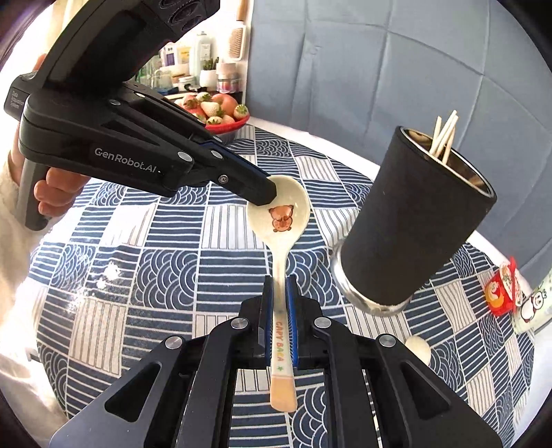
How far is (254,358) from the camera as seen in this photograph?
0.066m

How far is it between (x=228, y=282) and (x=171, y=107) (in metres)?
0.163

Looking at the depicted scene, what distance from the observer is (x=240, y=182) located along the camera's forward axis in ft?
0.373

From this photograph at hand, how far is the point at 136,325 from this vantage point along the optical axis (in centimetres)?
15.3

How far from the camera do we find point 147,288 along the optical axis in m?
0.182

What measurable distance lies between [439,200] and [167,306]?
23.8 centimetres

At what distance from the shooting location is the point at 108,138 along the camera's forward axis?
0.050 m

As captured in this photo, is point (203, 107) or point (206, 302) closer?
point (206, 302)

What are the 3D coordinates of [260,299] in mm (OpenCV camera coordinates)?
(-7, 34, 99)

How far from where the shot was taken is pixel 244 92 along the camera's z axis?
54.4cm

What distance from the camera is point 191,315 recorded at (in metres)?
0.173

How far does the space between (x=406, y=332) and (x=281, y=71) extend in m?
0.587

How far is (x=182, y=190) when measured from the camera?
0.293m

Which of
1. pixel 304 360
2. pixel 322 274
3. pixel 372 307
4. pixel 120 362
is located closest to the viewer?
pixel 304 360

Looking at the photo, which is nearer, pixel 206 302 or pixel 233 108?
pixel 206 302

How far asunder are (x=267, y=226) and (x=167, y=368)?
0.101m

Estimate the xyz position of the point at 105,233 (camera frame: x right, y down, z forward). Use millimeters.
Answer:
(-227, 5, 217)
